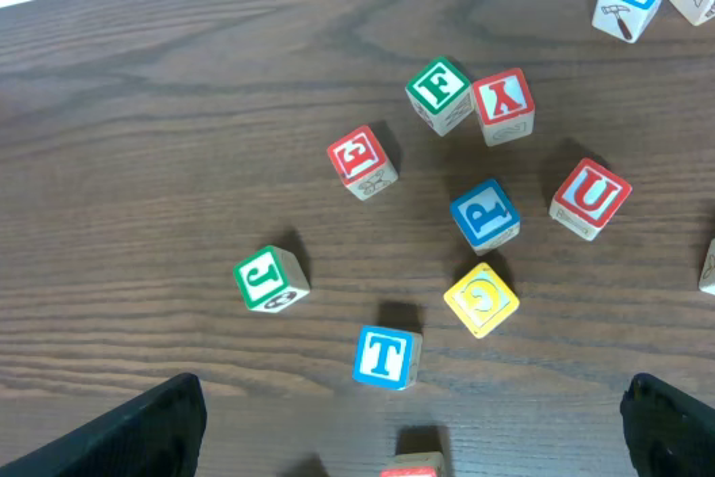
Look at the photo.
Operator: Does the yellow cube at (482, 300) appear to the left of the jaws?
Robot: nope
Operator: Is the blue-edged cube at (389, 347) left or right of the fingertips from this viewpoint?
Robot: left
